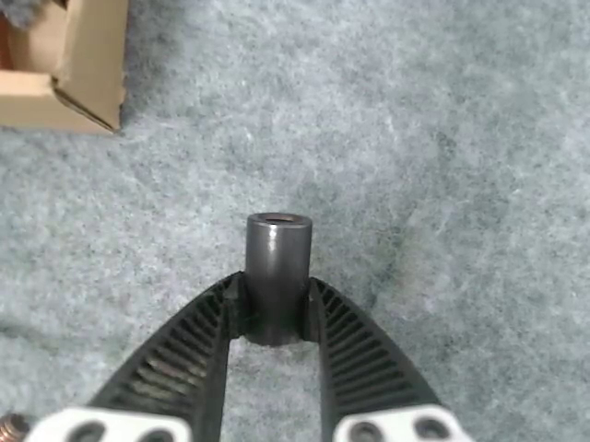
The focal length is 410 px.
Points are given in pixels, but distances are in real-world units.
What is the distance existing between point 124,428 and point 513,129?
144 mm

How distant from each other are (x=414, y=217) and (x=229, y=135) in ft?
0.23

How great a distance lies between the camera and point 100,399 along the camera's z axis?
7.5 cm

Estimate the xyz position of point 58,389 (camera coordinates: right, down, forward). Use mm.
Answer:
(-79, 54, 134)

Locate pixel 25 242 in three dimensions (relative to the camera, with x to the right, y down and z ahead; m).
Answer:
(-0.092, 0.007, 0.137)

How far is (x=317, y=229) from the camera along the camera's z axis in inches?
5.55

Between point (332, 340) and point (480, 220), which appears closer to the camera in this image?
point (332, 340)

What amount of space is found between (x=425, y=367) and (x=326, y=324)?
0.186 feet

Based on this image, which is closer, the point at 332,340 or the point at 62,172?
the point at 332,340

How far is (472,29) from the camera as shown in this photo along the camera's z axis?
0.15 meters

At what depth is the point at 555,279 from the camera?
14.3 centimetres

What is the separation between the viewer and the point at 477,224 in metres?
0.14

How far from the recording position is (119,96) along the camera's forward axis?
136 millimetres

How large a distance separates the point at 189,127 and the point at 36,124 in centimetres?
4.5

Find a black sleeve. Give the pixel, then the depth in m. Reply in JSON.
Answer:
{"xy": [277, 267], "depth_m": 0.114}

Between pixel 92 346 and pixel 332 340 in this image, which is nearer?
pixel 332 340

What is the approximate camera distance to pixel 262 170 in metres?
0.14

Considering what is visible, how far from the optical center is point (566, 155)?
14.5 cm
